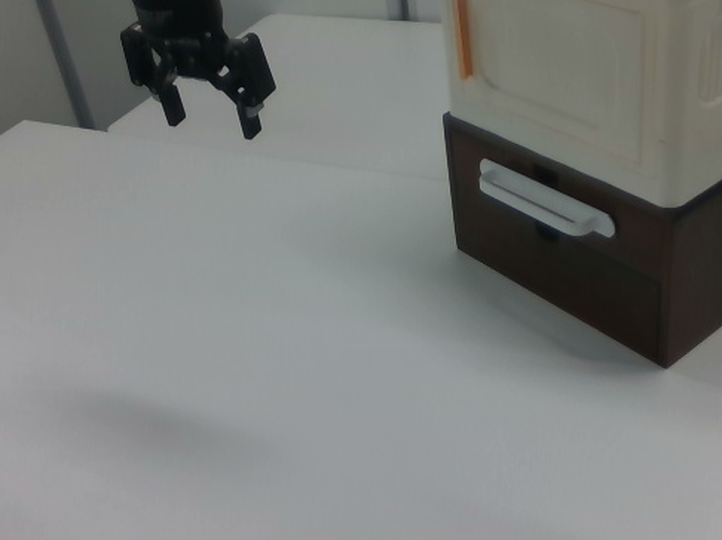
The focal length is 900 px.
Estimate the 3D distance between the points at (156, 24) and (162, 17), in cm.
1.1
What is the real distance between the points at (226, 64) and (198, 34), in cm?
4.9
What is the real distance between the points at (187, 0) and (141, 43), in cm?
10.5
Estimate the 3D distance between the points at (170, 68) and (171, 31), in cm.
6.1
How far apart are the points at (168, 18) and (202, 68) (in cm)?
6.0
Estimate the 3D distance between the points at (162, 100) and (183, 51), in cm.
7.4
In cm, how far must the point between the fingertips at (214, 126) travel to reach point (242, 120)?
5.3
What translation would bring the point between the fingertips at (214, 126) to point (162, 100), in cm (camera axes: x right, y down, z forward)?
-5.0, -2.6, -0.8
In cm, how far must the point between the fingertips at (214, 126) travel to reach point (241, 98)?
7.2
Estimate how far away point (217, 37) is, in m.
0.815
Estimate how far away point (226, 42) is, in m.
0.814
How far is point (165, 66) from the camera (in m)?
0.847
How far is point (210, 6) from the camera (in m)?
0.798
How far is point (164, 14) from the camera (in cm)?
78.1
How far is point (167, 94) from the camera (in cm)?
88.9
